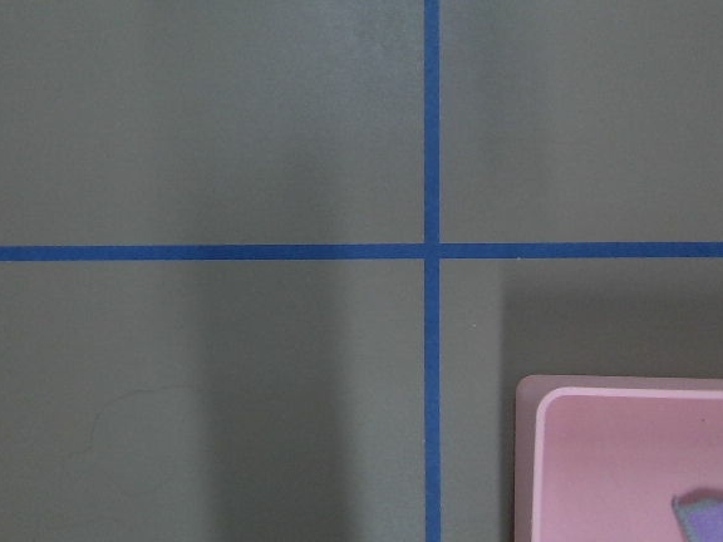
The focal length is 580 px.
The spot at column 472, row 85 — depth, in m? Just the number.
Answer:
0.38
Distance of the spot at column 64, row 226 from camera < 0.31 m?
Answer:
No
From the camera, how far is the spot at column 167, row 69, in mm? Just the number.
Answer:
399
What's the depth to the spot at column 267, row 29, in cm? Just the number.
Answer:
40
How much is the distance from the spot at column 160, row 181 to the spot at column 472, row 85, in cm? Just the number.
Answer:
22
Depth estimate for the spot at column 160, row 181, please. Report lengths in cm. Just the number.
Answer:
40
